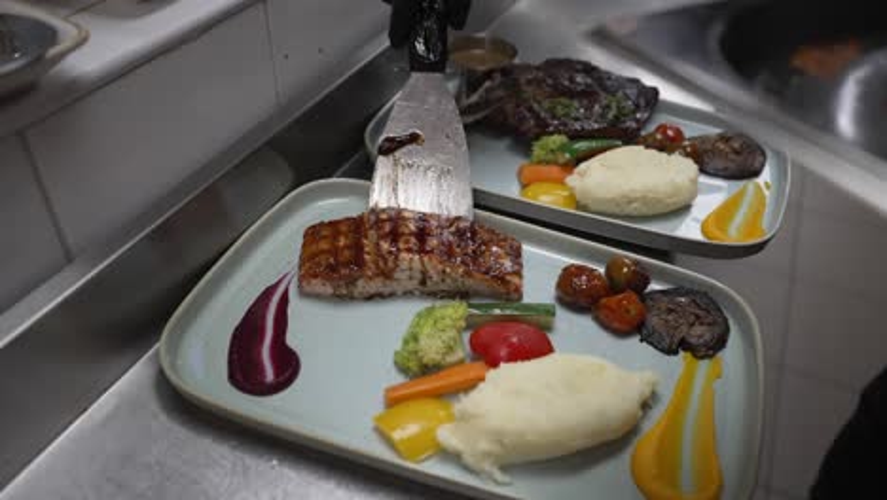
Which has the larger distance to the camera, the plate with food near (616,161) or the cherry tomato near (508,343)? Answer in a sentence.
Of the two, the plate with food near (616,161) and the cherry tomato near (508,343), the farther is the plate with food.
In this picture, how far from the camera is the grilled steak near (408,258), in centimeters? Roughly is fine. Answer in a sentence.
The depth of the grilled steak near (408,258) is 70 centimeters.
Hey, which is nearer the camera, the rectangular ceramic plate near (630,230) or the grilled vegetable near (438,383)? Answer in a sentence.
Of the rectangular ceramic plate near (630,230) and the grilled vegetable near (438,383), the camera is closer to the grilled vegetable.
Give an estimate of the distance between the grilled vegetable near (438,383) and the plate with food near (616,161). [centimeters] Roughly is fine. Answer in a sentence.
A string stretched from the grilled vegetable near (438,383) to the plate with food near (616,161) would measure 23 centimeters.
